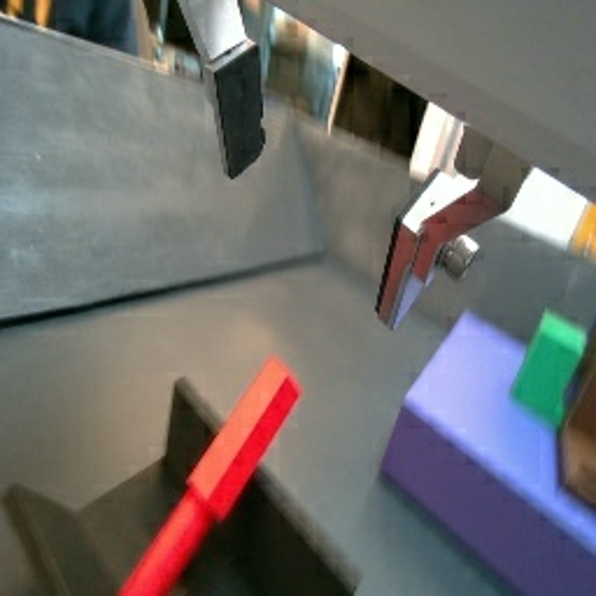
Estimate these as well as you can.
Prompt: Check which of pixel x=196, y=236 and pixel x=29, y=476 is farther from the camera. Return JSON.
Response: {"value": "pixel x=196, y=236"}

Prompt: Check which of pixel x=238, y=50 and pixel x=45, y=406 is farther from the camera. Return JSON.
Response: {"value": "pixel x=45, y=406"}

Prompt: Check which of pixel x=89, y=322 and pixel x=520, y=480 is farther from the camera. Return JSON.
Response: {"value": "pixel x=89, y=322"}

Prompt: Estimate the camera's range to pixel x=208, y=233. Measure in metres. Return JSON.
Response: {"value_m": 0.430}

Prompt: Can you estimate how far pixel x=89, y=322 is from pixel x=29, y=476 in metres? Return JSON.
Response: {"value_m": 0.126}

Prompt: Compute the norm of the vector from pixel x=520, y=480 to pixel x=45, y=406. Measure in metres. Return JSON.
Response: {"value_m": 0.298}

